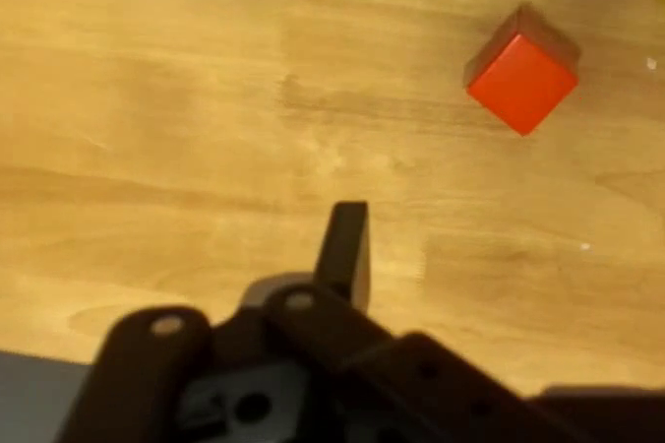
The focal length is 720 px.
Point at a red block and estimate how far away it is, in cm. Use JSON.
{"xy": [522, 80], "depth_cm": 31.4}
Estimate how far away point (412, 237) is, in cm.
39.4
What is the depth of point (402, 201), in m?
0.39
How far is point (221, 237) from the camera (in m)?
0.41
